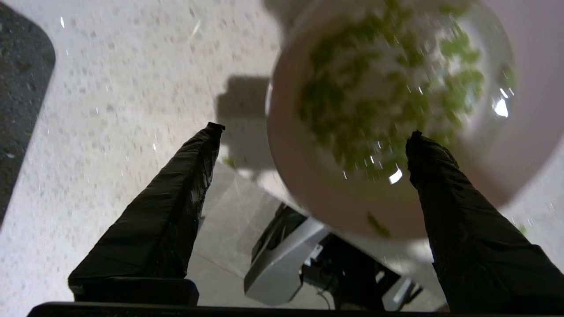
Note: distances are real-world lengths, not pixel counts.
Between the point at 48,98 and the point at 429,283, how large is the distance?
0.965 feet

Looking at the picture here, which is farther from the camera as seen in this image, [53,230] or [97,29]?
[53,230]

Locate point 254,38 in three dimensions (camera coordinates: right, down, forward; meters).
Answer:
(-0.015, -0.065, 0.155)

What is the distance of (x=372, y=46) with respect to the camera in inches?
6.14

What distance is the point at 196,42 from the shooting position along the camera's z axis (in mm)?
156

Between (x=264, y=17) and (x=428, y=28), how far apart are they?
87 millimetres

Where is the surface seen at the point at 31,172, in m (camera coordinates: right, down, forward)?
(-0.177, 0.010, 0.201)

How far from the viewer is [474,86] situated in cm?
16.3

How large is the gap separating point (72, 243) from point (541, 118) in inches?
13.58

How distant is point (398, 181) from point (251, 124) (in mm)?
95

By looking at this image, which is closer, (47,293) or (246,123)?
(246,123)

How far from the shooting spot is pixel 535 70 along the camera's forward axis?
0.523 ft

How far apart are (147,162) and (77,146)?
47mm

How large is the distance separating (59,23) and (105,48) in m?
0.03

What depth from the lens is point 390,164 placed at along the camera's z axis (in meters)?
0.17

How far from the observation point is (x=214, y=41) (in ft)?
0.51

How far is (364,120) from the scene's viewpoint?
166 millimetres

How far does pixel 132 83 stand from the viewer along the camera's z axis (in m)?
0.17

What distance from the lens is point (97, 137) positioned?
0.18m

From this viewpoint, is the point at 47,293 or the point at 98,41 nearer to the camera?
the point at 98,41

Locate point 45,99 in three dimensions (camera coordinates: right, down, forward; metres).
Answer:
(-0.145, -0.036, 0.175)
